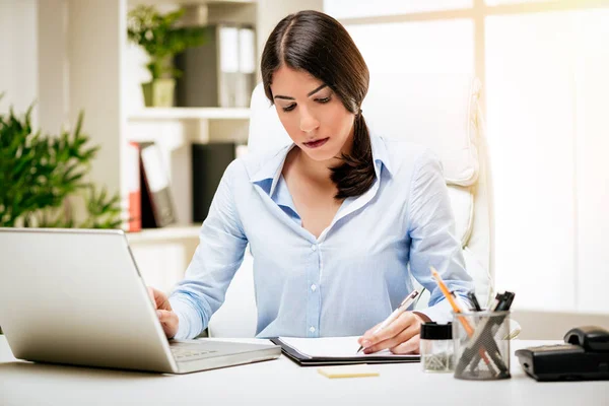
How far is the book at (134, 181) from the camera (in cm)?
445.4
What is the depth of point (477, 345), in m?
1.775
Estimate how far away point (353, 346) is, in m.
2.016
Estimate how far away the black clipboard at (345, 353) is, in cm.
190.5
